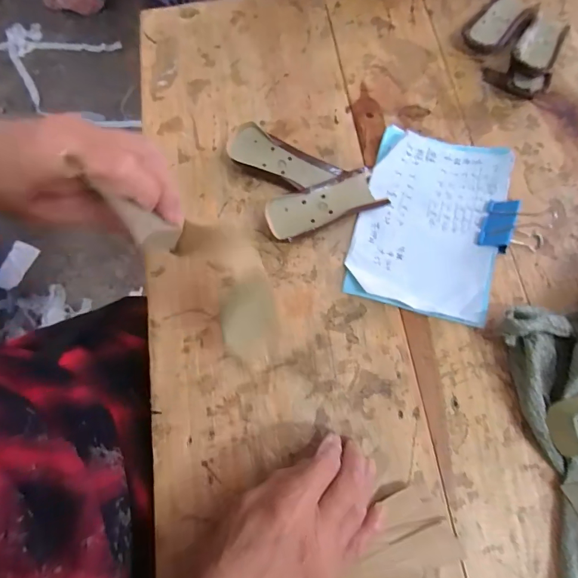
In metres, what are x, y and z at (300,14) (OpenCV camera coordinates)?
(0.015, -0.345, 0.445)

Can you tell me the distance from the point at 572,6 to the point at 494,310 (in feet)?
1.360

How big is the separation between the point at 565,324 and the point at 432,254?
0.122 metres

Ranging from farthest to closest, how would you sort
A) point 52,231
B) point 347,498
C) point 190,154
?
point 52,231, point 190,154, point 347,498

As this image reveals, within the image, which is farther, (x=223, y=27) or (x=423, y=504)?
(x=223, y=27)

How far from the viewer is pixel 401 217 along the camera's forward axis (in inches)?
14.22

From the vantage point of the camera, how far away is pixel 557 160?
0.374 m

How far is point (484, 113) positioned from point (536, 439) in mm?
338

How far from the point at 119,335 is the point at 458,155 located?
41.7 centimetres

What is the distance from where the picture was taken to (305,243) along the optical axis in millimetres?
353

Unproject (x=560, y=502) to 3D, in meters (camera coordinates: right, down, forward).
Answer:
(0.215, 0.169, 0.280)

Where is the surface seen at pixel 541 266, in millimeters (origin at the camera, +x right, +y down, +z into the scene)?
(245, -22, 343)

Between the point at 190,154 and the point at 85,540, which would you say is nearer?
the point at 85,540

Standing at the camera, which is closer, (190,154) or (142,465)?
(142,465)

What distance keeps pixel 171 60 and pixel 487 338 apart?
1.510ft

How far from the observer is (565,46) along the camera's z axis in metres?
0.416

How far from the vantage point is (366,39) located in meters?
0.429

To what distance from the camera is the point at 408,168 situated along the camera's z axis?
37.3 centimetres

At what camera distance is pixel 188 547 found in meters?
0.281

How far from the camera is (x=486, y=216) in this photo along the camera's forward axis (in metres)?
0.352

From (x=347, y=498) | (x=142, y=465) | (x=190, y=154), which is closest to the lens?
(x=347, y=498)

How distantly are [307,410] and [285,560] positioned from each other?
0.114 metres

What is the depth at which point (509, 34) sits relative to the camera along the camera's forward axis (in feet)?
1.340
